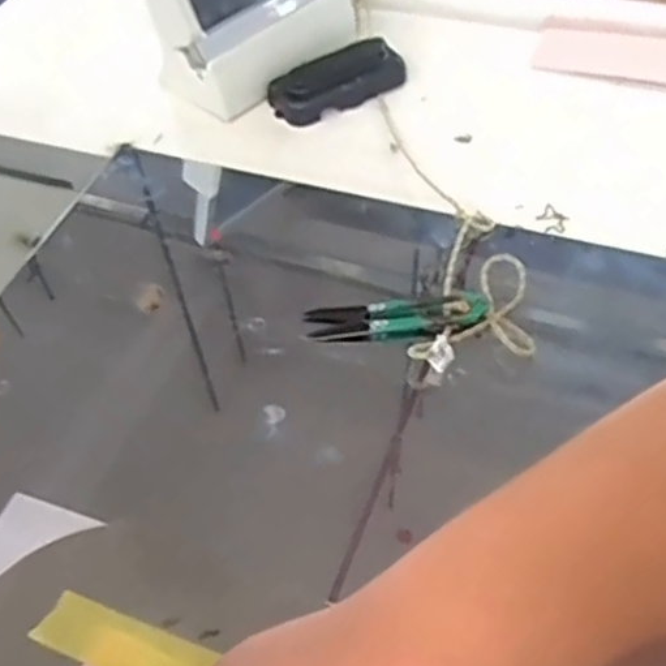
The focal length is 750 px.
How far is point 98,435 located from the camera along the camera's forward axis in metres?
0.406

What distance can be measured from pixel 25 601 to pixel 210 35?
15.93 inches

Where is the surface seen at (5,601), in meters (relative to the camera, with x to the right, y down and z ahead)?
(-0.149, 0.123, 0.343)

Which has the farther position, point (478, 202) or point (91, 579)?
point (478, 202)

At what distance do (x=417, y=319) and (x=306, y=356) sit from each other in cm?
6.7

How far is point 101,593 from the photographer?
349 millimetres

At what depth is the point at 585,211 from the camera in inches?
19.75

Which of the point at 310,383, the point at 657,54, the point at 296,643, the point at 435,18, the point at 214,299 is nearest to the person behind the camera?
the point at 296,643

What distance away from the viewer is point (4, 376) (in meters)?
0.426

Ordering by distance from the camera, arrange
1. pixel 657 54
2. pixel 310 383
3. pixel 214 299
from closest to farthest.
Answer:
pixel 310 383, pixel 214 299, pixel 657 54

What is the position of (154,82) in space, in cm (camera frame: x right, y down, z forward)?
(-14.9, -20.9, 62.9)

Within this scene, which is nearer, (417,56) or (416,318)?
(416,318)

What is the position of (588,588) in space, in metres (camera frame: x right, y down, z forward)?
(0.084, 0.084, 0.247)

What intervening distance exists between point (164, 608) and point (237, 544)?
43mm

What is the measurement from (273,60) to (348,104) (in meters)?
0.068

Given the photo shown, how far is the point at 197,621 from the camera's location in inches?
13.28

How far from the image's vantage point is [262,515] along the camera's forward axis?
36.8cm

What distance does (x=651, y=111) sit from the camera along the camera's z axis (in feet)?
1.790

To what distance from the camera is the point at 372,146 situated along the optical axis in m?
0.554

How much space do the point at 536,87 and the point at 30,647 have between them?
0.504 m

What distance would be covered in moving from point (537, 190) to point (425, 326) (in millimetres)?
156

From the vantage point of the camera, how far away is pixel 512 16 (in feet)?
2.161

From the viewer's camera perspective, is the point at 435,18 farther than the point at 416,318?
Yes
